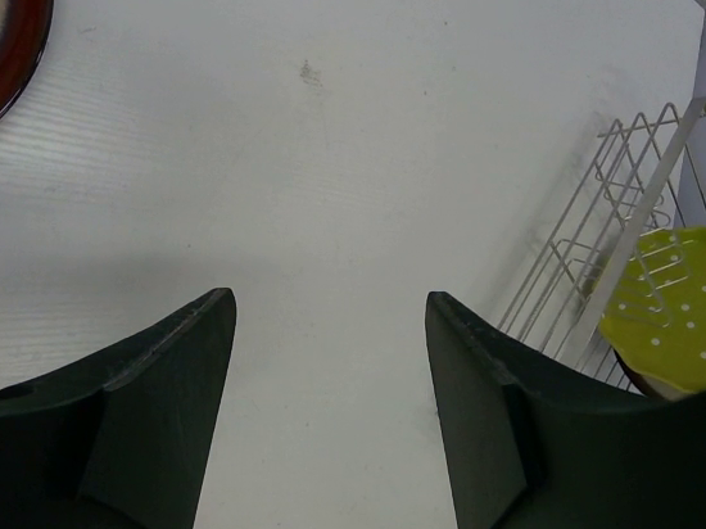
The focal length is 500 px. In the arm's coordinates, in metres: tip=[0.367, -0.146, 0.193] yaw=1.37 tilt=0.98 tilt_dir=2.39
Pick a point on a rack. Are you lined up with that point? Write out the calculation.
Rack: pixel (661, 181)
Where the gripper would land if it went straight down: (152, 249)
Error right in the image ≈ 0.393 m
Error up in the image ≈ 0.044 m
Image right, in the arm's axes = (cos(yaw), sin(yaw)) = (cos(1.37), sin(1.37)) = (0.199, 0.980)
Image up, in the arm's axes = (-sin(yaw), cos(yaw)) = (-0.980, 0.199)
Move = error right × image right + error up × image up = 0.393 × (0.199, 0.980) + 0.044 × (-0.980, 0.199) = (0.035, 0.394) m
New position = tip + move = (0.367, -0.146) + (0.035, 0.394) = (0.402, 0.248) m
Length of the move = √(0.035² + 0.394²) = 0.396 m
Lined up (within 0.02 m)? 0.396 ≥ 0.02, so no
